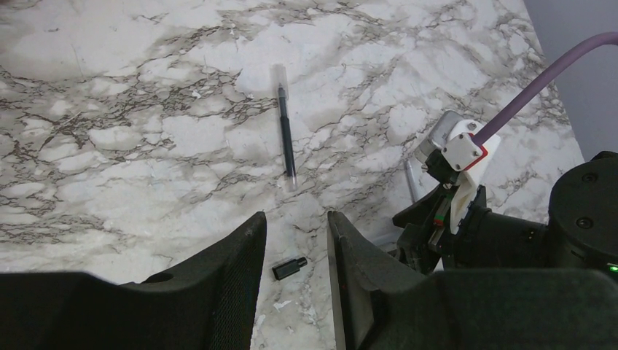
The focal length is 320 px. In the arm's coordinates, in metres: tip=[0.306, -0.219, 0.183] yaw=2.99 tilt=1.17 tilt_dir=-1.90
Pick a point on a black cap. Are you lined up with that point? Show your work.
Black cap: pixel (289, 268)
Spot straight below the gripper: (232, 240)
Offset right in the picture ≈ 0.054 m
Offset up in the picture ≈ -0.026 m
Picture right, in the arm's axes = (cos(yaw), sin(yaw)) = (cos(2.99), sin(2.99)) = (-0.989, 0.151)
Picture up, in the arm's axes = (-sin(yaw), cos(yaw)) = (-0.151, -0.989)
Move = offset right × picture right + offset up × picture up = 0.054 × (-0.989, 0.151) + (-0.026) × (-0.151, -0.989) = (-0.049, 0.034) m
Target = tip + move = (0.306, -0.219) + (-0.049, 0.034) = (0.257, -0.185) m
Distance to move = √((-0.049)² + 0.034²) = 0.060 m
Lined up (within 0.02 m)? 0.060 ≥ 0.02, so no
